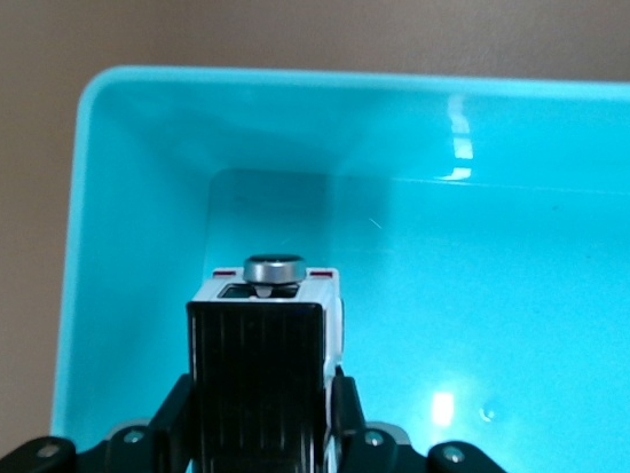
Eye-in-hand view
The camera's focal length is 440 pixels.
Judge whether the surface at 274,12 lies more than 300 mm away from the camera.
no

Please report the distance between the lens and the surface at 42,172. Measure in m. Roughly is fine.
0.24 m

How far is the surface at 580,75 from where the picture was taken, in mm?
217 mm

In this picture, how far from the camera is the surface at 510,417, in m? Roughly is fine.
0.21 m

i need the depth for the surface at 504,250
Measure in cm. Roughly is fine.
22 cm

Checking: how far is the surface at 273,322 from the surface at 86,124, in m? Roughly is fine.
0.09 m

